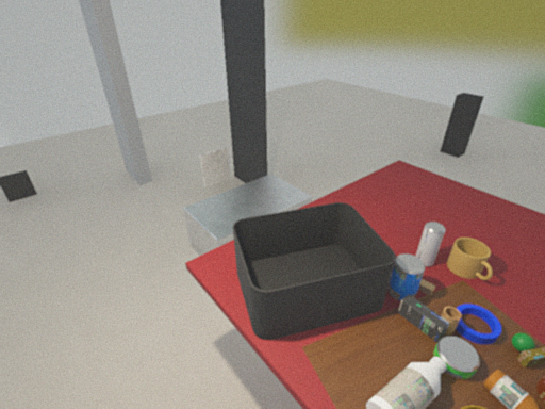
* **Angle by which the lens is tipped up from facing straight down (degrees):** 57
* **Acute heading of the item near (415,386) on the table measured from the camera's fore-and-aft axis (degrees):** 55
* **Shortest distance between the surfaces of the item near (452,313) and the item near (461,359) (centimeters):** 2.3
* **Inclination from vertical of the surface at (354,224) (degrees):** 0
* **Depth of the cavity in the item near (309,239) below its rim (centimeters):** 16.2
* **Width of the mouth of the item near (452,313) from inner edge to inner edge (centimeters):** 3.0
